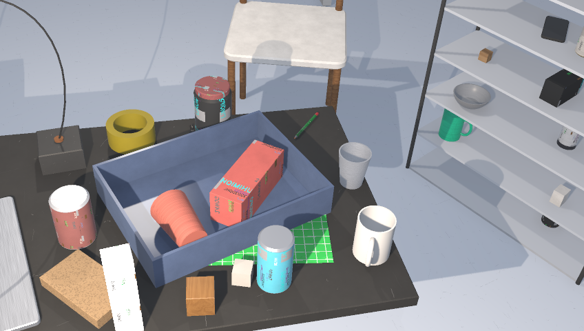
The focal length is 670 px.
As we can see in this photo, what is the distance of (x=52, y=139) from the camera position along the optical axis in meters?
1.465

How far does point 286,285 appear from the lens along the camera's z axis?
4.074ft

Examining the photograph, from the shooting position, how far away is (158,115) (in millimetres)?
2823

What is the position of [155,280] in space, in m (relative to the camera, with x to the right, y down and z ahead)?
(-0.250, 0.211, 1.229)

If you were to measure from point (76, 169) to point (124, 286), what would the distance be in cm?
48.2

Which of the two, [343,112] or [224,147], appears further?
[343,112]

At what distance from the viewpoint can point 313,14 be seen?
2.606 metres

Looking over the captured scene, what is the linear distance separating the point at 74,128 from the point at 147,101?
1420 mm

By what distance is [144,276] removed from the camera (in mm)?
1262

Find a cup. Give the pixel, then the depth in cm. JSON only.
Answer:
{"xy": [353, 169], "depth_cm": 142.9}

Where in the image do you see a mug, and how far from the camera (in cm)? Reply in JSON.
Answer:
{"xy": [370, 241], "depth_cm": 125.1}

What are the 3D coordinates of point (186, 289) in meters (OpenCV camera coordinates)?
(-0.186, 0.218, 1.182)

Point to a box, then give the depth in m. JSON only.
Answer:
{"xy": [246, 184], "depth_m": 1.352}

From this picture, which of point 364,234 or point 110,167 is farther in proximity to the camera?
point 110,167

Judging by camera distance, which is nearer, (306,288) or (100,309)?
(100,309)

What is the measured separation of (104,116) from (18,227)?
60.36 inches

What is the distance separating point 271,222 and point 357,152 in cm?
27.8

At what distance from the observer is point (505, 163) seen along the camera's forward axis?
2.416 metres

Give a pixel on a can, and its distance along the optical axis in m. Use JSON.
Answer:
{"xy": [275, 258], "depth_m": 1.179}

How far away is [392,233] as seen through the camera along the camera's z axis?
50.08 inches

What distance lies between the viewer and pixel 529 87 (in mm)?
2170
